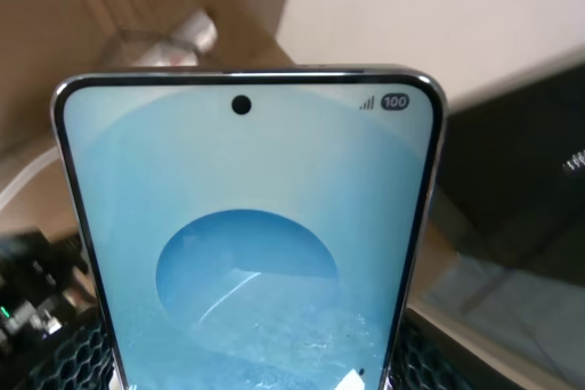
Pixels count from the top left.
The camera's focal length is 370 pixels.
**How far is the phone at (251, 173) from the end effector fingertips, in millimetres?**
46 millimetres

